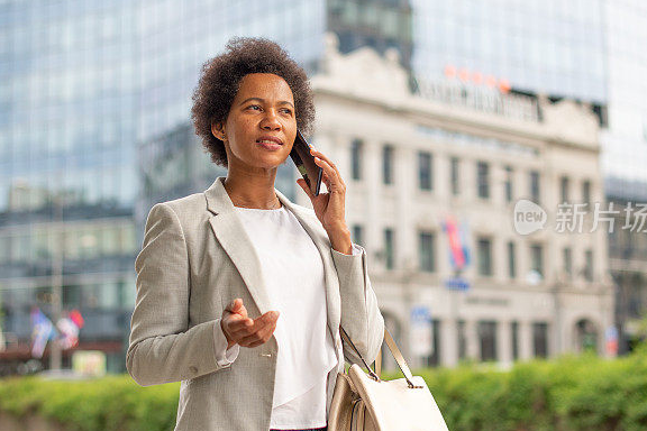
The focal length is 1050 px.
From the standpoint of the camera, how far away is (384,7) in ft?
141

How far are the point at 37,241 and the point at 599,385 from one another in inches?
1596

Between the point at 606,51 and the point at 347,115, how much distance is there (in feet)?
53.7

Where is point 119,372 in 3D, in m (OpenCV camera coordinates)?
(-9.58, 7.36, 49.12)

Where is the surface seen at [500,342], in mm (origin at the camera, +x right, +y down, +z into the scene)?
(7899, 5693, 46854)

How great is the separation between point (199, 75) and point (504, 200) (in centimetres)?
4478

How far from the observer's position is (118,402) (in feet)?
64.9

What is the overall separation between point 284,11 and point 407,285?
1212 centimetres

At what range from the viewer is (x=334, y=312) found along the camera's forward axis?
2508mm

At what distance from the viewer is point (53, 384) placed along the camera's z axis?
2186cm

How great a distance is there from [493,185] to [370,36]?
9.02 meters

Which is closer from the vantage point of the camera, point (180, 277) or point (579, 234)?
point (180, 277)

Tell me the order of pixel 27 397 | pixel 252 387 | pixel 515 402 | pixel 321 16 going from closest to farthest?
pixel 252 387, pixel 515 402, pixel 27 397, pixel 321 16

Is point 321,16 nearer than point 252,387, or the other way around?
point 252,387

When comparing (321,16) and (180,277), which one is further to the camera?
(321,16)

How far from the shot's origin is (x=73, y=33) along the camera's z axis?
50.9m

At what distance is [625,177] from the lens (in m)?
49.8

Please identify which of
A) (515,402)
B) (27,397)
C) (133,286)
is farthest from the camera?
(133,286)

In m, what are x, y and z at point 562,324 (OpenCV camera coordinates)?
(11.02, 5.06, 48.48)

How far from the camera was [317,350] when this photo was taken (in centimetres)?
248

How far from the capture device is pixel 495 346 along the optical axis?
4666 centimetres

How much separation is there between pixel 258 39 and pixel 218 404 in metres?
0.99

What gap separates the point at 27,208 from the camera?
5040 centimetres
